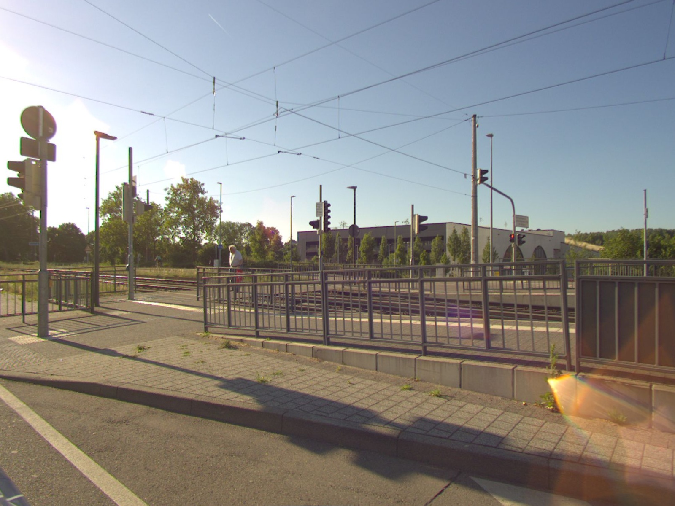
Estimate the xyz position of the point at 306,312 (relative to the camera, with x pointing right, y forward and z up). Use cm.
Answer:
(-78, 1062, -147)

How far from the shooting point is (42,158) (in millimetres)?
7164

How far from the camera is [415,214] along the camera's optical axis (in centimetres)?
1745

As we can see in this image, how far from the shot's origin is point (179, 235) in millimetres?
53094

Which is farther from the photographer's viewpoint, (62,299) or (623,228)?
(623,228)

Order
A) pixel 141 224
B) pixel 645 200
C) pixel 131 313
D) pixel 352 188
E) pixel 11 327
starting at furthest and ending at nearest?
pixel 141 224 → pixel 352 188 → pixel 645 200 → pixel 131 313 → pixel 11 327

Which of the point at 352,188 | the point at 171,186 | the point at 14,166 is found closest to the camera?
the point at 14,166

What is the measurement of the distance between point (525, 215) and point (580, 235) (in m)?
23.4

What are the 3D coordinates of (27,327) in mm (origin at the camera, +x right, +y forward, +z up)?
(-6308, 8229, -1463)

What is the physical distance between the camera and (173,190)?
168 ft

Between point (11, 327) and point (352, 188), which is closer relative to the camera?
point (11, 327)

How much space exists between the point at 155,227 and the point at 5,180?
71.7 m

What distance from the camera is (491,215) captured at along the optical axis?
100 feet

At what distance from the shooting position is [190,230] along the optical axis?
52322 mm

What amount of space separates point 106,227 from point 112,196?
5.22 meters

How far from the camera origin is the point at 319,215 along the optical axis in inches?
758

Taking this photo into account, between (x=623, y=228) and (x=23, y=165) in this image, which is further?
(x=623, y=228)

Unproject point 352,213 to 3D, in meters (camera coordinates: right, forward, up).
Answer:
(0.69, 19.61, 1.76)

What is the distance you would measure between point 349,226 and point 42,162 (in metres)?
13.7

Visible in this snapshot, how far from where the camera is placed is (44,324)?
838 cm

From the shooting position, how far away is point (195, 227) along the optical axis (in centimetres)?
5061

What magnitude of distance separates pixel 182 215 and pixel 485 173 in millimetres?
38713

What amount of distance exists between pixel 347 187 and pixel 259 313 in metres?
11.0
